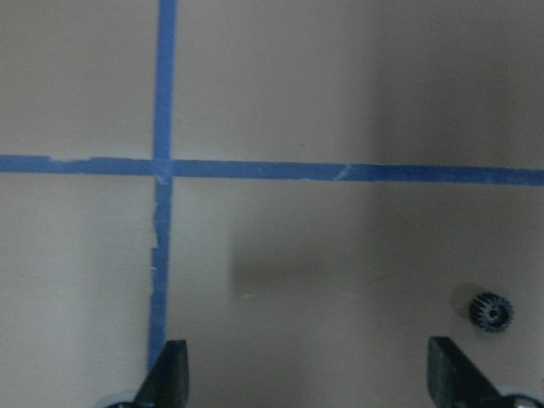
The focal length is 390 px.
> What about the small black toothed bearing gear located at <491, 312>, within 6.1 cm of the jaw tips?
no
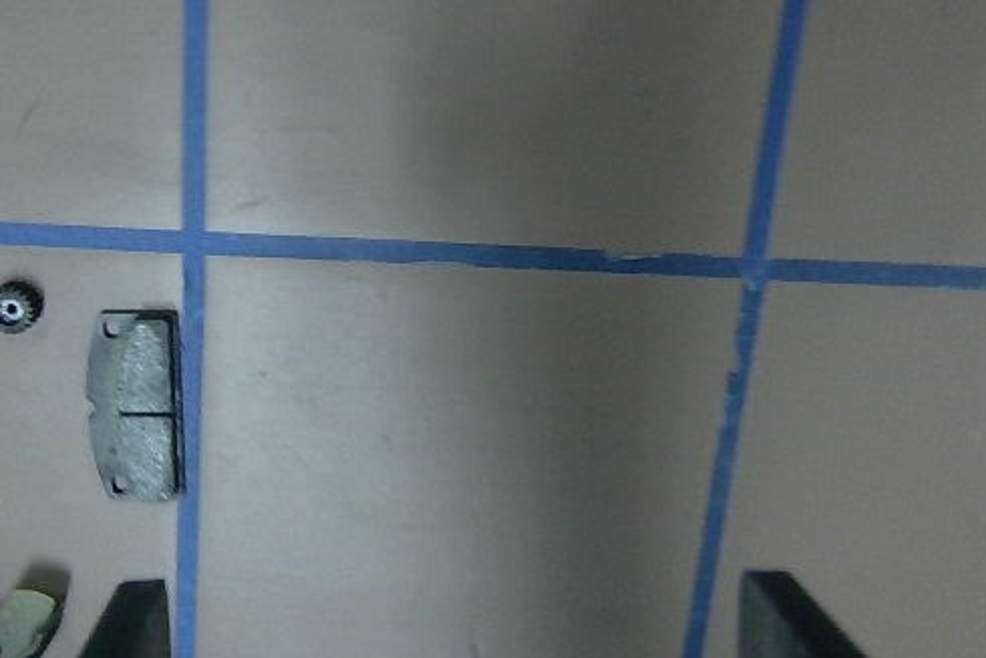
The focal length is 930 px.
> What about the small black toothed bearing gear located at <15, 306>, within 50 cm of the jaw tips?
yes
